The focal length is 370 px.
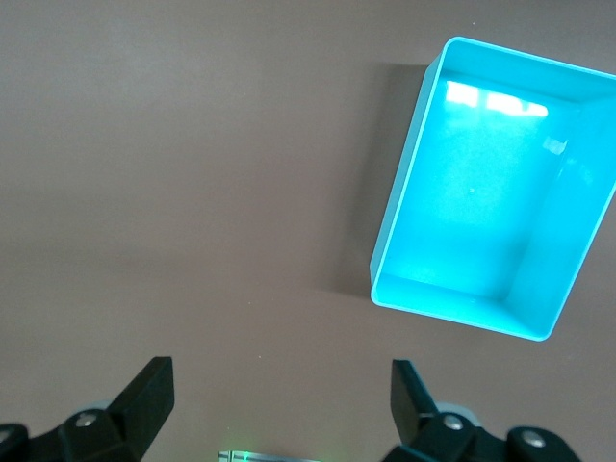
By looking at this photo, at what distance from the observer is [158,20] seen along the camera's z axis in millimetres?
490

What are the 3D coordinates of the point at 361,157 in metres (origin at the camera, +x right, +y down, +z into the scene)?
(0.072, -0.106, 0.526)

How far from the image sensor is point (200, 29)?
1.610ft

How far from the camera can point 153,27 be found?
492 mm

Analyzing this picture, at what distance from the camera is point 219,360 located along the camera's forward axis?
0.615m

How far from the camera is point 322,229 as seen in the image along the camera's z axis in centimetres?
55.4

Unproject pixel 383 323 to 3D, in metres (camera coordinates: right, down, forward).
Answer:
(0.116, 0.145, 0.589)

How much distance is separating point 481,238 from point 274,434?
1.571 feet

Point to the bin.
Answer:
(405, 208)

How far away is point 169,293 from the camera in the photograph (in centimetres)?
58.7

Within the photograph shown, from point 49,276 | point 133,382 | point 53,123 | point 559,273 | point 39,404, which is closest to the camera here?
point 133,382

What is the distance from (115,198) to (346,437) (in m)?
0.547

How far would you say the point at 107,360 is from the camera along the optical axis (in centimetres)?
62.2

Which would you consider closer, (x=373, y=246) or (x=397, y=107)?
(x=397, y=107)

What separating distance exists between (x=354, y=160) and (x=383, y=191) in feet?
0.200

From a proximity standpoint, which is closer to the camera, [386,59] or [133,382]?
[133,382]

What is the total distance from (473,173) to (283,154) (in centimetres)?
27.0

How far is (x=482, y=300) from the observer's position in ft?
1.808
